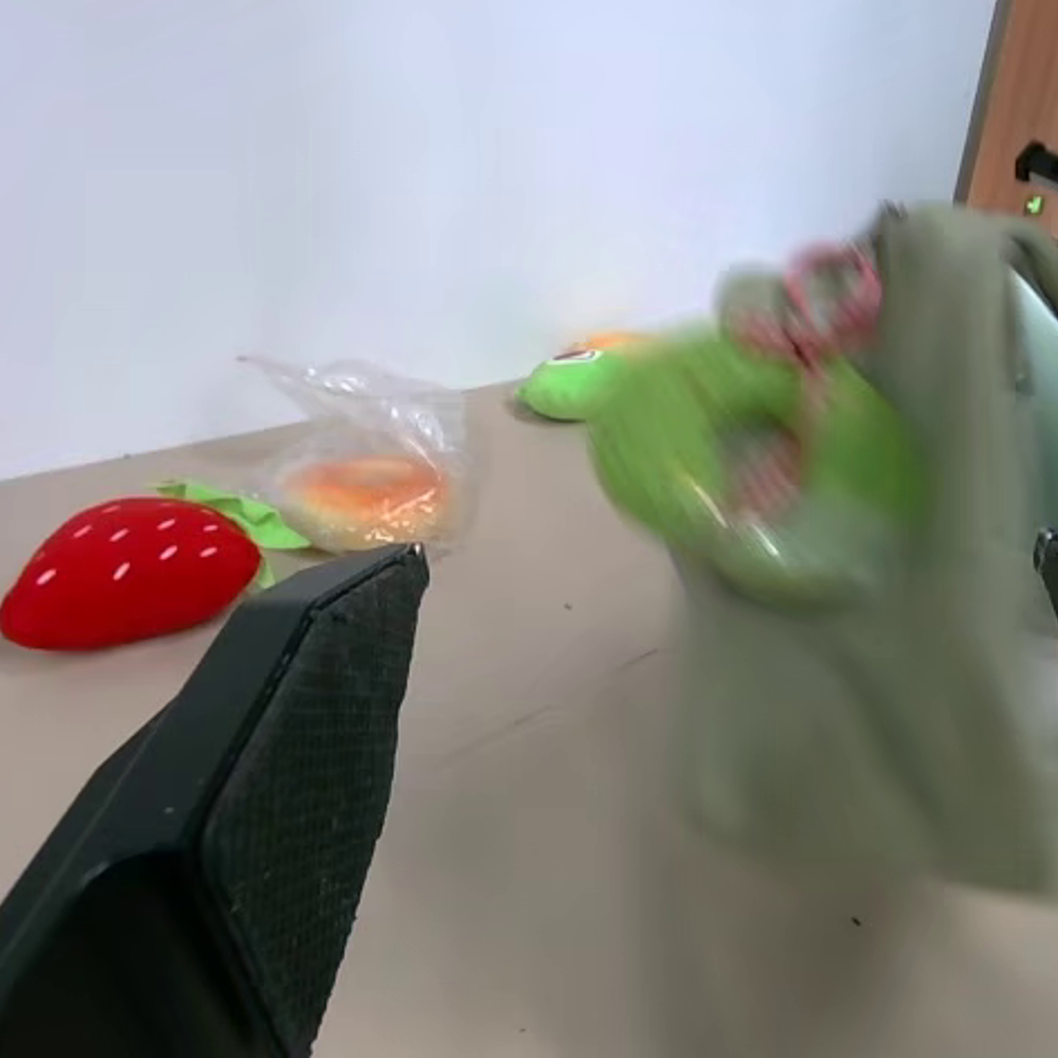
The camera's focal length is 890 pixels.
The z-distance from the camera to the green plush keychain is 7.6 inches.
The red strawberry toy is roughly 2.8 inches across.
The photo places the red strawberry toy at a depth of 15.8 inches.
